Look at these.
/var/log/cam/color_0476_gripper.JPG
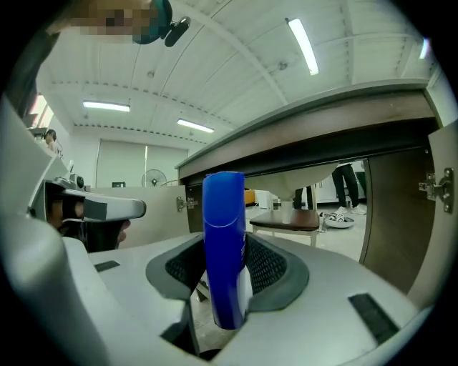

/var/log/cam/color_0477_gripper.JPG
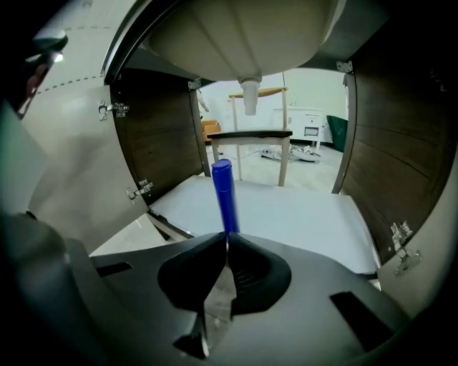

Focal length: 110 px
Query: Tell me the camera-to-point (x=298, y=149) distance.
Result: approximately 1.15 m
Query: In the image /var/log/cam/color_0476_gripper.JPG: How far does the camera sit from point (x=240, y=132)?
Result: approximately 0.21 m
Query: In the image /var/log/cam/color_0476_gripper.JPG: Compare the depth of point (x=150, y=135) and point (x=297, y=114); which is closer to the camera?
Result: point (x=297, y=114)
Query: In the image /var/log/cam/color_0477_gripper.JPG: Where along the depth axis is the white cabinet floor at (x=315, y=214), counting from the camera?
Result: approximately 0.25 m
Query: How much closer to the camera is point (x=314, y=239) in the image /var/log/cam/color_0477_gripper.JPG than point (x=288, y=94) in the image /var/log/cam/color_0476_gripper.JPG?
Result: 1.93 m
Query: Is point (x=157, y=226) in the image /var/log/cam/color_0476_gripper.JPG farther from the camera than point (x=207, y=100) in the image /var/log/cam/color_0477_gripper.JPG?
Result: no
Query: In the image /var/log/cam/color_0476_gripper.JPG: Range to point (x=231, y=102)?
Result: approximately 2.45 m
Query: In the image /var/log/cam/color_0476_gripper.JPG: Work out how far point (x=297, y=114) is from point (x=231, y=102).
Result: approximately 3.05 m
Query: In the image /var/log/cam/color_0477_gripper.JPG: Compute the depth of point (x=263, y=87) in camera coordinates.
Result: approximately 2.02 m
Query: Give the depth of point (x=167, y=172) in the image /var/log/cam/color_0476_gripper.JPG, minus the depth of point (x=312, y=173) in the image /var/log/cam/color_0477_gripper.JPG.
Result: 3.03 m
